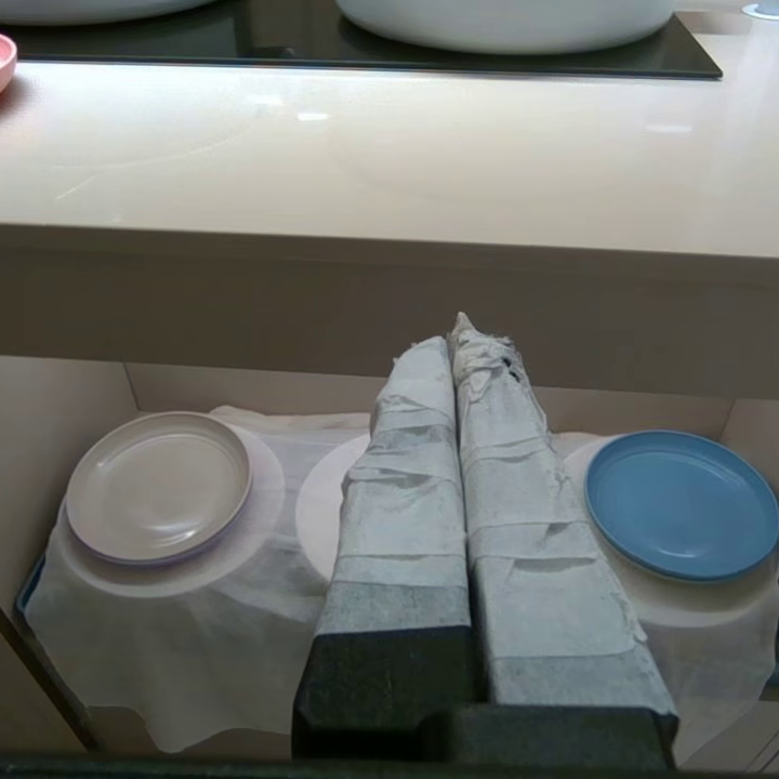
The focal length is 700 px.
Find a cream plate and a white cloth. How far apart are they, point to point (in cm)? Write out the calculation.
Cream plate: at (159, 504), depth ≈ 73.8 cm
White cloth: at (174, 638), depth ≈ 67.5 cm
Difference across the image ≈ 12.5 cm
Depth difference = 73.8 − 67.5 = 6.3 cm
Straight-line distance = √(difference across the image² + depth difference²) = √(12.5² + 6.3²) = 14.0 cm
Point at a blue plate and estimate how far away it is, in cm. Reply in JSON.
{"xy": [683, 504], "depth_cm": 73.8}
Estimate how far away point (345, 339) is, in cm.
40.0
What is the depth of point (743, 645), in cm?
65.1
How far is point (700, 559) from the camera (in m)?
0.68
